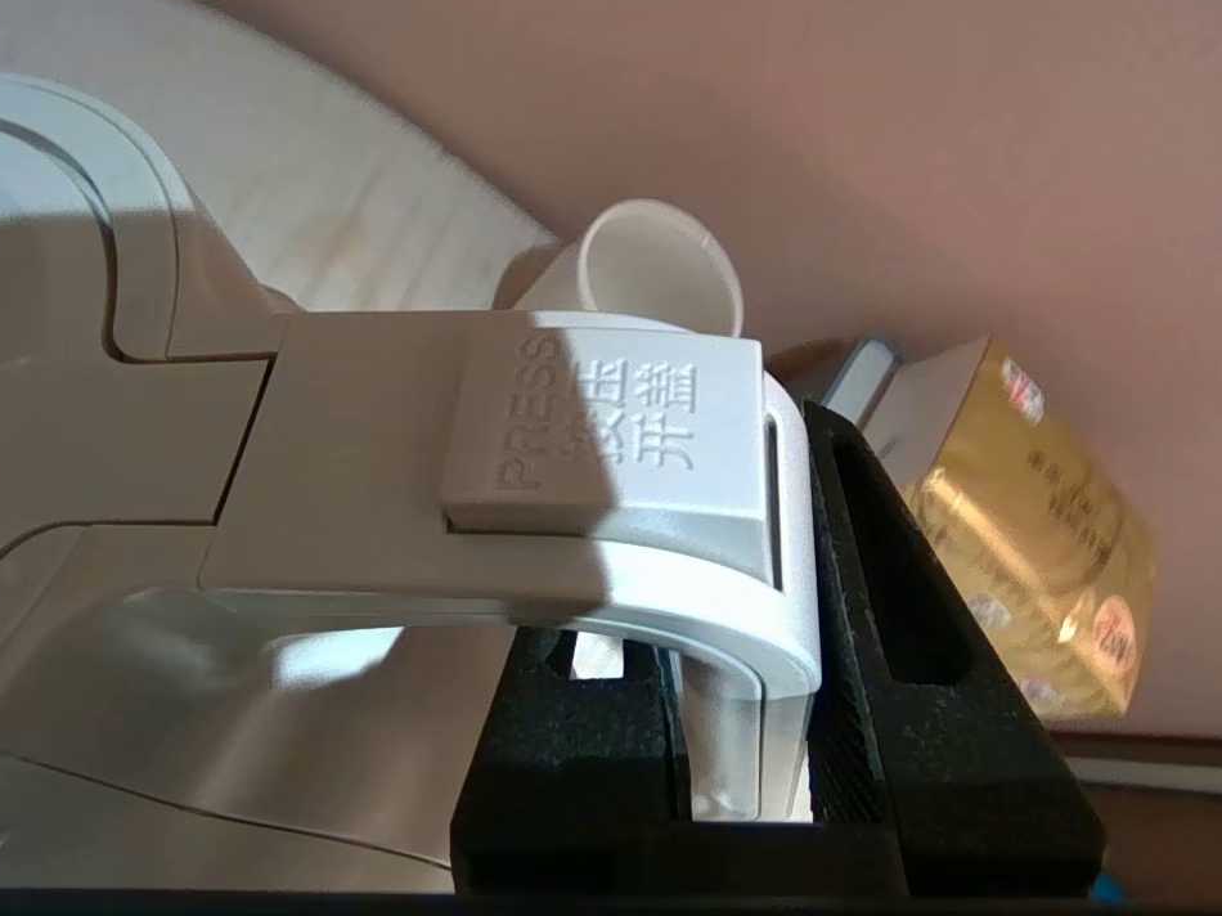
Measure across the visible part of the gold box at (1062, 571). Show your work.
Real size: about 15.9 cm
Endpoints: (931, 359), (1135, 690)
Apparent size = sqrt((1135 - 931)^2 + (690 - 359)^2) = 389 px
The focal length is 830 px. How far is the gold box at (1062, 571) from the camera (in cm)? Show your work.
Depth = focal length * real size / apparent size = 830 * 15.9 / 389 = 33.9 cm
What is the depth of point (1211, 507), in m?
0.43
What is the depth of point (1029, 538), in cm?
31.4
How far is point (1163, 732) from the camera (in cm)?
68.4
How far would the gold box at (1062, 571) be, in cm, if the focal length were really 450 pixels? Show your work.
Depth = focal length * real size / apparent size = 450 * 15.9 / 389 = 18.4 cm
